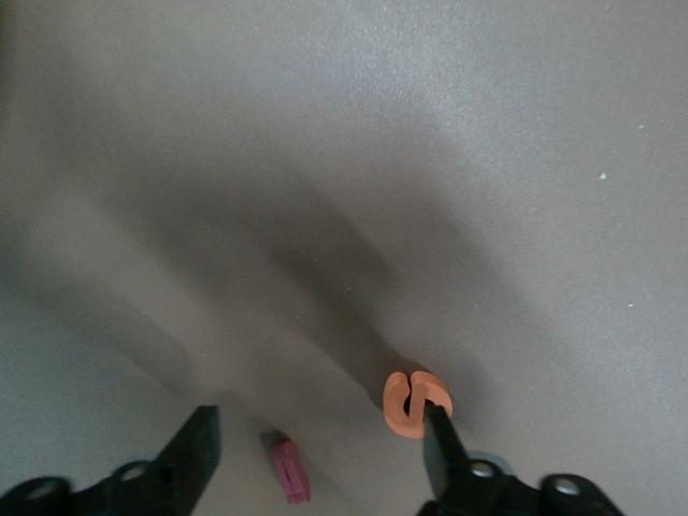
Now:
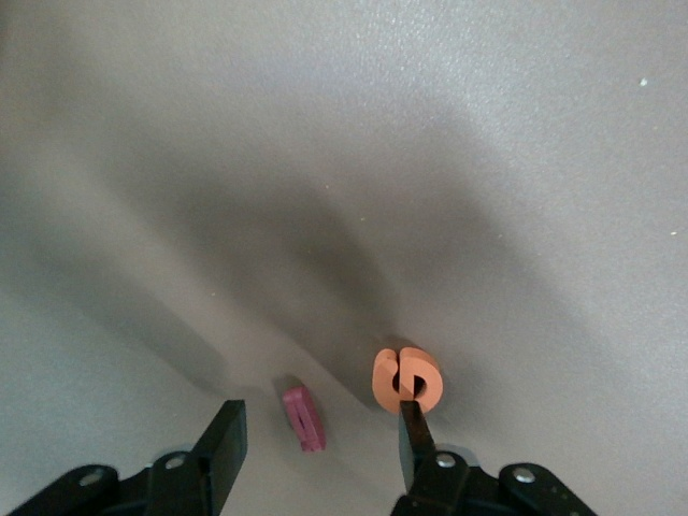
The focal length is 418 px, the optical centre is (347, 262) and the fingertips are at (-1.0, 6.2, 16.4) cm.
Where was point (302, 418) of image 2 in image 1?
[288, 471]
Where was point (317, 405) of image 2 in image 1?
[303, 460]
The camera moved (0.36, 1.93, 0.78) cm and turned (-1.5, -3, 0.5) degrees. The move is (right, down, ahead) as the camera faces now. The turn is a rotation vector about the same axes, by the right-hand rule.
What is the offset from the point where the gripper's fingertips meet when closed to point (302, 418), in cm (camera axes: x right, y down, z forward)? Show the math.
In image 1: (288, 471)
Lens distortion: small
Without the rotation = (288, 471) rotated by (1.5, 3, -0.5) degrees = (313, 457)
Disparity in y = 457 - 418 = 39 px
Pixels from centre = 457 - 262 = 195 px
Depth = (focal length * move down - pixels from centre * move ahead) / disparity = (418 * 1.93 - 195 * 0.78) / 39 = (806.74 - 152.1) / 39 = 654.64 / 39 = 16.8 cm
Right of the camera = (x - centre x) * depth / focal length = (302 - 347) * 16.8 / 418 = -1.8 cm
Down from the camera = (y - centre y) * depth / focal length = (418 - 262) * 16.8 / 418 = 6.3 cm
Offset = (right, down, depth) - fingertips = (-1.8, 6.3, 16.8) - (-1.0, 6.2, 16.4) = (-0.8, 0.1, 0.4) cm
Would closing now pinch that exact spot? yes
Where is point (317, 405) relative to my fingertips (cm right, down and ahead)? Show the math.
In image 1: (303, 460)
Lens distortion: small
Without the rotation = (303, 460) rotated by (1.5, 3, -0.5) degrees = (327, 446)
Disparity in y = 446 - 405 = 41 px
Pixels from centre = 446 - 262 = 184 px
Depth = (focal length * move down - pixels from centre * move ahead) / disparity = (418 * 1.93 - 184 * 0.78) / 41 = (806.74 - 143.52) / 41 = 663.22 / 41 = 16.2 cm
Right of the camera = (x - centre x) * depth / focal length = (317 - 347) * 16.2 / 418 = -1.2 cm
Down from the camera = (y - centre y) * depth / focal length = (405 - 262) * 16.2 / 418 = 5.5 cm
Offset = (right, down, depth) - fingertips = (-1.2, 5.5, 16.2) - (-1.0, 6.2, 16.4) = (-0.2, -0.7, -0.2) cm
Would closing now pinch that exact spot? yes
